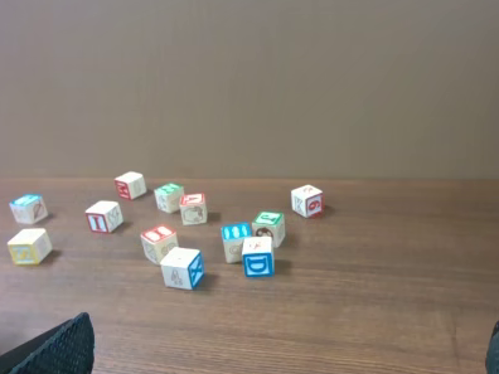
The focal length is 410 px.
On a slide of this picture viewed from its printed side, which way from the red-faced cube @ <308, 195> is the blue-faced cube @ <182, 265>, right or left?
Left

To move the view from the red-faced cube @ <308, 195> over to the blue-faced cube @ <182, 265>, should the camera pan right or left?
Left

